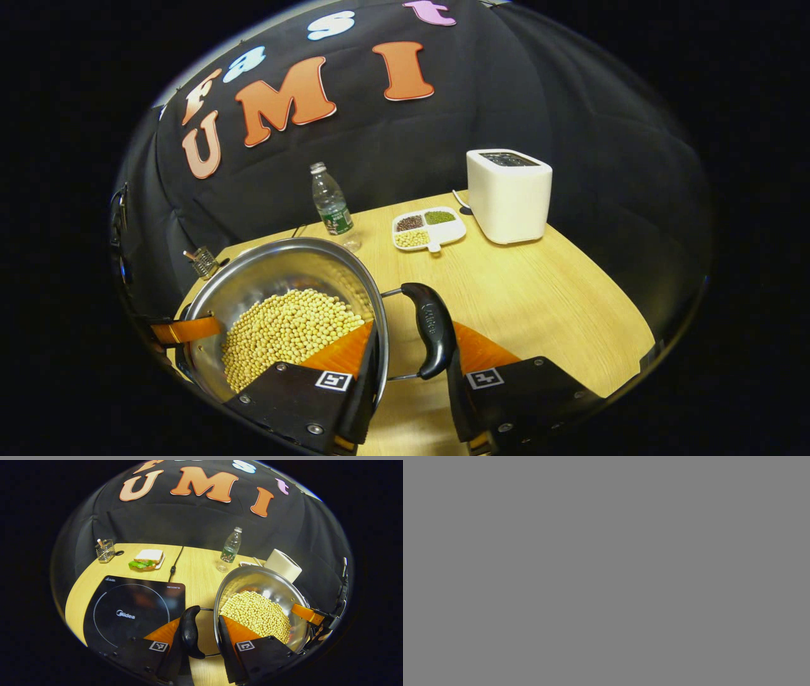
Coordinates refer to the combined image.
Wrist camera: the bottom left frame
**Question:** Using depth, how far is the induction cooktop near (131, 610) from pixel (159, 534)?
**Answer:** Looks like 56.0 cm.

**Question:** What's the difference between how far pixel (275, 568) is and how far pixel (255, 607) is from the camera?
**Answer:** Pixel (275, 568) is farther by 25.6 cm.

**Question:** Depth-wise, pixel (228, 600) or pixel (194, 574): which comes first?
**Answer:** Pixel (228, 600), it seems.

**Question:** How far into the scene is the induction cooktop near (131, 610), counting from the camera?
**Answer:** Approximately 17.1 cm.

